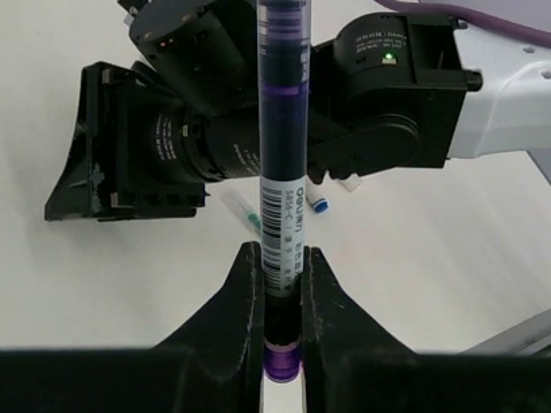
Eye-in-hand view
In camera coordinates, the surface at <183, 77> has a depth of 25.6 centimeters.
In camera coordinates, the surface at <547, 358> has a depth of 3.4 centimeters.
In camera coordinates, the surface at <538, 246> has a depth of 70.4 centimeters.
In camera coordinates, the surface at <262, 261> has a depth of 12.3 centimeters.
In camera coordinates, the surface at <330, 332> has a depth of 8.4 centimeters.
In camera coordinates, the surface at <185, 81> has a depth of 25.8 centimeters.
